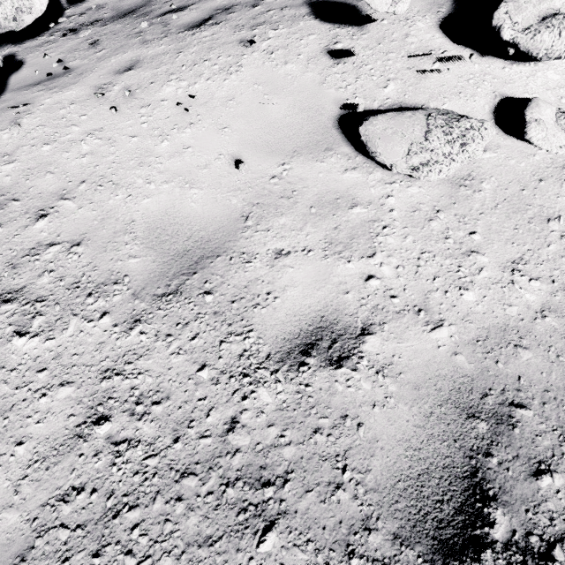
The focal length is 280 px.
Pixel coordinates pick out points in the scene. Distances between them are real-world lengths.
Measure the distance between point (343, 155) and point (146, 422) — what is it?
267 centimetres

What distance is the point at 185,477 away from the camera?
1518 millimetres

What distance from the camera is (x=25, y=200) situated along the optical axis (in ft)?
8.38

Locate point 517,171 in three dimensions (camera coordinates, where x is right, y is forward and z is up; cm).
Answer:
(205, 247, 97)

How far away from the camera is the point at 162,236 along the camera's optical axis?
2318 millimetres

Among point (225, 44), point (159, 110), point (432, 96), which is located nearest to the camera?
point (432, 96)

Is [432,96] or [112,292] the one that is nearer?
[112,292]

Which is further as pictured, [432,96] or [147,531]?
[432,96]

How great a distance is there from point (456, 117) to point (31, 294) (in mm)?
3741

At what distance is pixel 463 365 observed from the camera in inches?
68.9

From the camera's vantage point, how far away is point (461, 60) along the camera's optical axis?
2.99 meters

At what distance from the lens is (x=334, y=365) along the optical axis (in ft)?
5.86

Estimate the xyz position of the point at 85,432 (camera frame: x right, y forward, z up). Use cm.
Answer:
(-115, 164, -87)

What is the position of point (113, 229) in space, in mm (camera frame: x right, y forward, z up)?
(-1418, 2369, 448)

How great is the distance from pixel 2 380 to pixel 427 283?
9.54 feet

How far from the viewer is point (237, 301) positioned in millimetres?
2018

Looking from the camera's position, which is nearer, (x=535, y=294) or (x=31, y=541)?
(x=31, y=541)

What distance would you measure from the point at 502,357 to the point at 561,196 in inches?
64.0

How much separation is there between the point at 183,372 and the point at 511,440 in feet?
6.19

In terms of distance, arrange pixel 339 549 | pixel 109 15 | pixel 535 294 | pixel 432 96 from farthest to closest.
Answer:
1. pixel 109 15
2. pixel 432 96
3. pixel 535 294
4. pixel 339 549

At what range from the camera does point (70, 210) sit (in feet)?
8.14

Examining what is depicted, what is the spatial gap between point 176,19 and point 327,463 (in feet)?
19.8

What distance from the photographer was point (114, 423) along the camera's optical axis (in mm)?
1659
